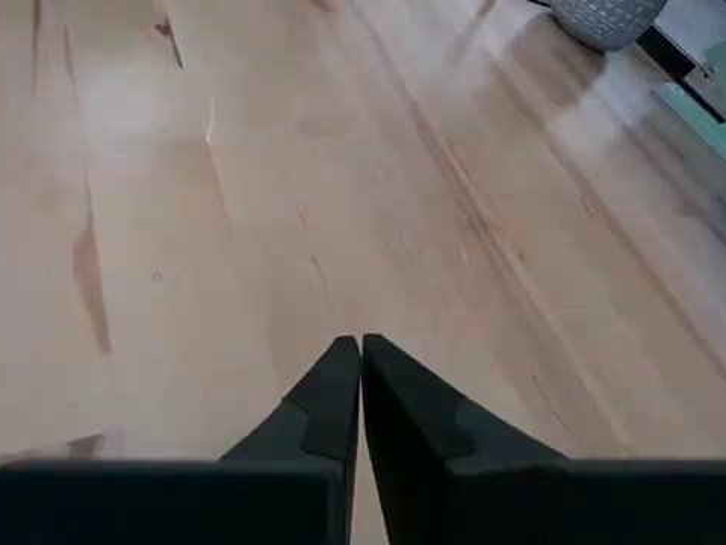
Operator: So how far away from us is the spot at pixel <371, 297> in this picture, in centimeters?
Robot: Approximately 17.9 centimeters
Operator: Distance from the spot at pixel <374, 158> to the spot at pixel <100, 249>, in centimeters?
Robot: Approximately 13.0 centimeters
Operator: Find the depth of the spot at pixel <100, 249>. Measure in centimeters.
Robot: Approximately 14.1 centimeters
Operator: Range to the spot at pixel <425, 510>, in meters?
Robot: Approximately 0.067 meters
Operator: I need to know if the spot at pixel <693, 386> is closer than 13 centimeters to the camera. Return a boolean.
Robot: False
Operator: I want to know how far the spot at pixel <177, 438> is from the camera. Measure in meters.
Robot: Approximately 0.121 meters
